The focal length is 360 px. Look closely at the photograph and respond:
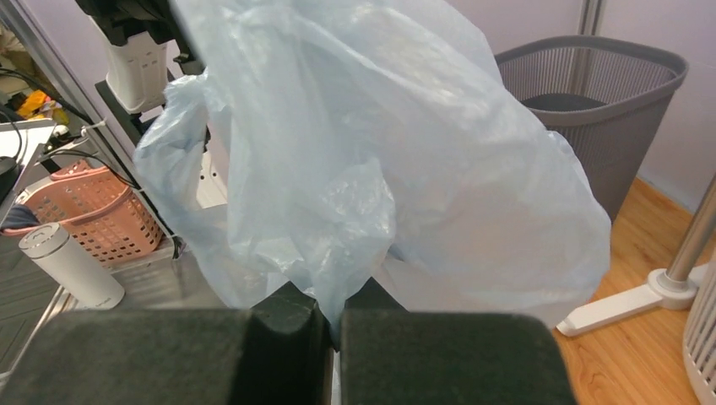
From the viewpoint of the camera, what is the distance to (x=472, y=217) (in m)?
0.118

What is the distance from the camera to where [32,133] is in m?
0.533

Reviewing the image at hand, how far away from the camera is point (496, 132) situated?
4.56 inches

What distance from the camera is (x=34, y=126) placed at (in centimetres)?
54.4

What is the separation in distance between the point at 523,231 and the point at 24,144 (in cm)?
67.5

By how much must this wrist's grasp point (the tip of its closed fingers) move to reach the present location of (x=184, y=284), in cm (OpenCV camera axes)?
(-36.3, 16.3, 63.3)

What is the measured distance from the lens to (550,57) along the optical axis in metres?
0.640

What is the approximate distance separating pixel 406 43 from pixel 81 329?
107 mm

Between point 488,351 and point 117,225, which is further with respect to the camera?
point 117,225

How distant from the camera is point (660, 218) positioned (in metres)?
0.656

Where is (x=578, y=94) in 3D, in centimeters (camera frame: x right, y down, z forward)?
(40.4, -19.2, 64.9)

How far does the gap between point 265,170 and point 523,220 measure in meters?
0.089

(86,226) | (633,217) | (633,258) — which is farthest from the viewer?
(86,226)

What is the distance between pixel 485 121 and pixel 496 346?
0.096 m

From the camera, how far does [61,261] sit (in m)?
0.665

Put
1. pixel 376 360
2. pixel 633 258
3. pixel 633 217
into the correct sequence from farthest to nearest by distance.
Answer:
pixel 633 217
pixel 633 258
pixel 376 360

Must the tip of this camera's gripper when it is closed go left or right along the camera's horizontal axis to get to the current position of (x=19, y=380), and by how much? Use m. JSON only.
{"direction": "left", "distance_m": 0.022}

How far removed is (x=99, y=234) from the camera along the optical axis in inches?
31.79

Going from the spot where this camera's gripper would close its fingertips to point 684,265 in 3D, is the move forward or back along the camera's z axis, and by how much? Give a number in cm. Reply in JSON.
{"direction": "forward", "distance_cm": 34.7}

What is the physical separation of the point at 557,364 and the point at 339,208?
0.067 meters

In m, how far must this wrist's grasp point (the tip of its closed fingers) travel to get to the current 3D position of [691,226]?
0.546

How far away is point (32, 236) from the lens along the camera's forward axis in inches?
25.83

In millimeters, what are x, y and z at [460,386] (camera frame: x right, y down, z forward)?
(9, 15, 29)

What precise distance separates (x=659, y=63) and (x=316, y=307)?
0.660m

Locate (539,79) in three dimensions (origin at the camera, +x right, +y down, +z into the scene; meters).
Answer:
(0.340, -0.223, 0.665)

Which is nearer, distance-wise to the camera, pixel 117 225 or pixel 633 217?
pixel 633 217

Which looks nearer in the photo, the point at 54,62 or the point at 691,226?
the point at 691,226
